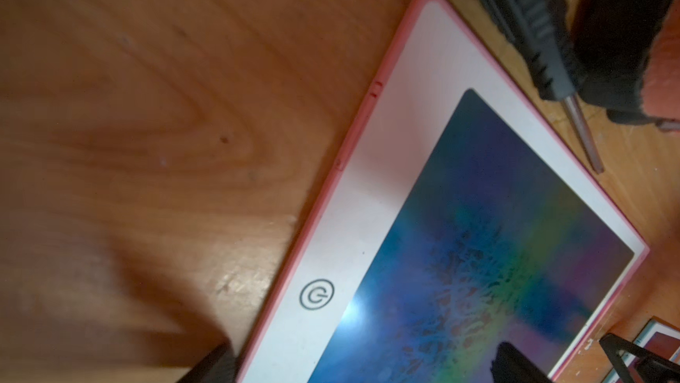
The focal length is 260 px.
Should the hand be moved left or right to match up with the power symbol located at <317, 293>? Left.
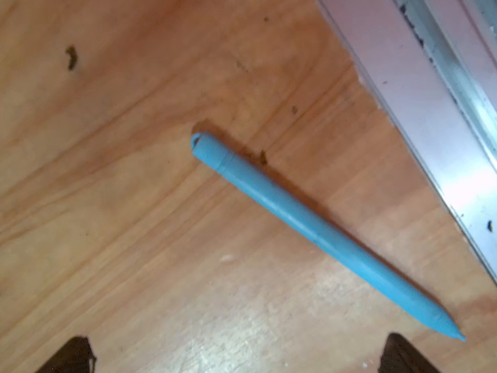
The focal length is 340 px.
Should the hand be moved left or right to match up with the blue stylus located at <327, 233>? Right.
